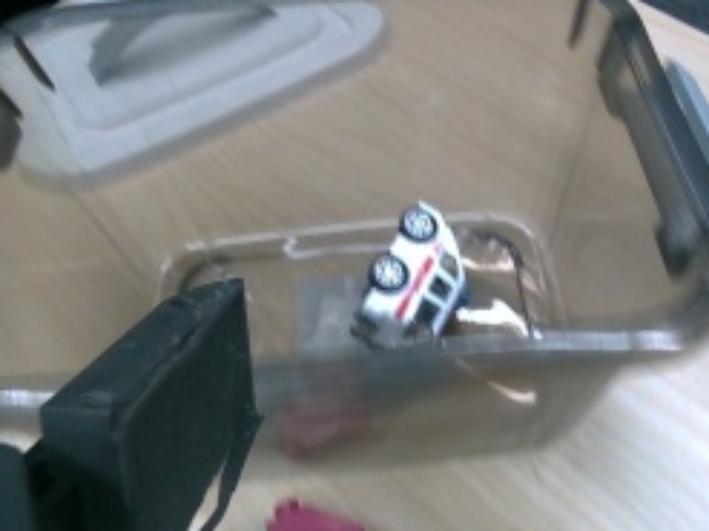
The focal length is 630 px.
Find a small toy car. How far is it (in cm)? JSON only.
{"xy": [414, 291], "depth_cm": 26.0}
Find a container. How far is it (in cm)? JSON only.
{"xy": [457, 76], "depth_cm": 26.8}
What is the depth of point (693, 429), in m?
0.268
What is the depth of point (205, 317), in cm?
8.1
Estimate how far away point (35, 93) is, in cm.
23.2
